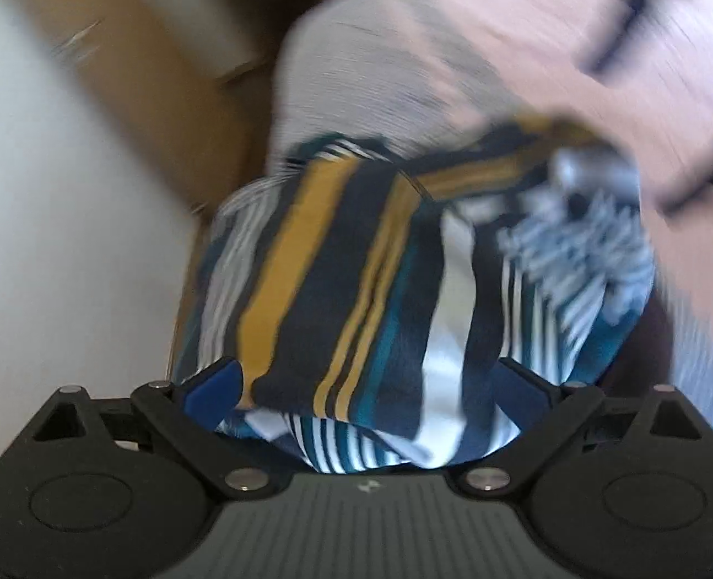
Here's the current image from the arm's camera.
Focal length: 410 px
Query: I'm trying to figure out if pixel (631,128) or pixel (43,335) is closer to the camera. Which?
A: pixel (631,128) B: pixel (43,335)
Result: A
Query: How much extra distance from the camera does pixel (46,171) have compared with pixel (206,389)?
A: 154.9 centimeters B: 34.9 centimeters C: 94.3 centimeters D: 57.4 centimeters
Result: C
Query: In this picture, how far from the camera is pixel (583,99)?
A: 11.7 centimeters B: 41.5 centimeters C: 17.8 centimeters D: 27.2 centimeters
Result: B
Query: Give me the range from the camera to pixel (485,66).
A: 51.6 centimeters B: 113.1 centimeters C: 248.3 centimeters
Result: A
Query: what is distance of pixel (705,377) to the camera
A: 11.6 centimeters B: 21.4 centimeters C: 39.6 centimeters
Result: B
